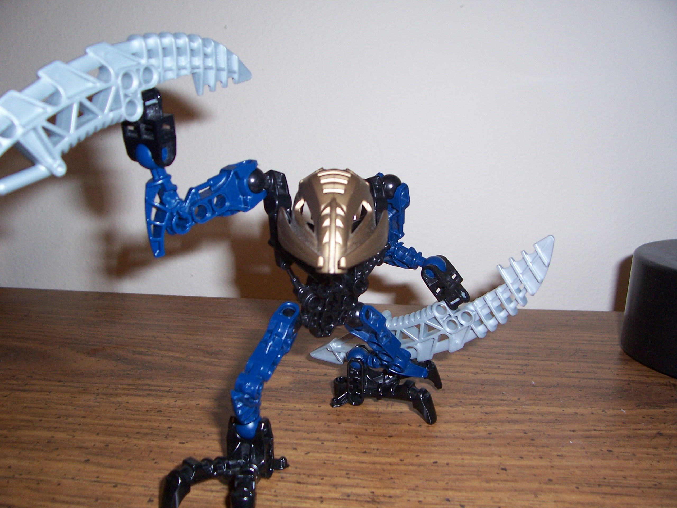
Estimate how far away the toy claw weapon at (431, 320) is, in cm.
29.5
